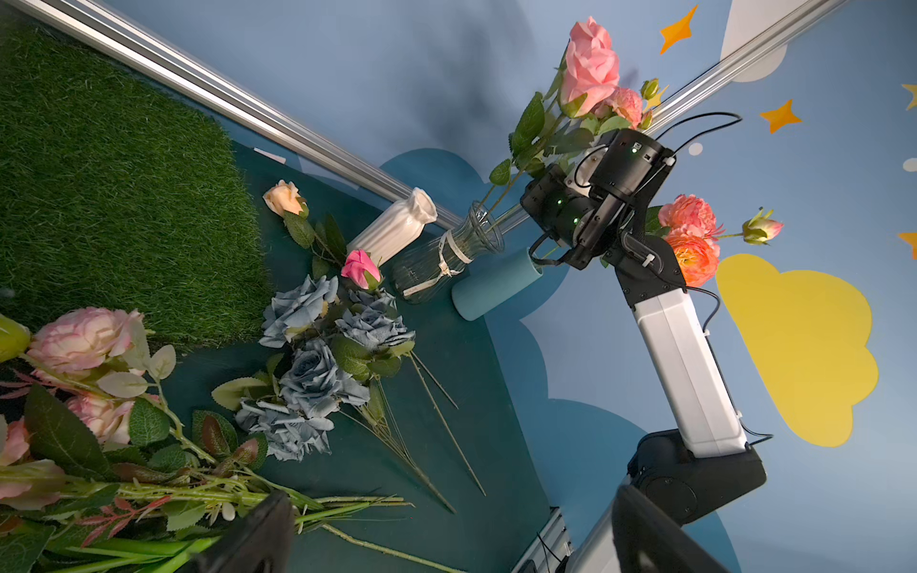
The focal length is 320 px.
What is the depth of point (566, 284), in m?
0.818
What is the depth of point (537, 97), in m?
0.373
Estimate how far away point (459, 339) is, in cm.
72.1
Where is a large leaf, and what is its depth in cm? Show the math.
Location: (148, 426)
Opposite edges: (139, 398), (154, 442)
Span in the image = √((154 − 139)² + (442 − 398)²) = 46 px
True span ≈ 3.4 cm
Distance from the camera = focal length × true span / span in the image = 320 × 3.4 / 46 = 23.7 cm
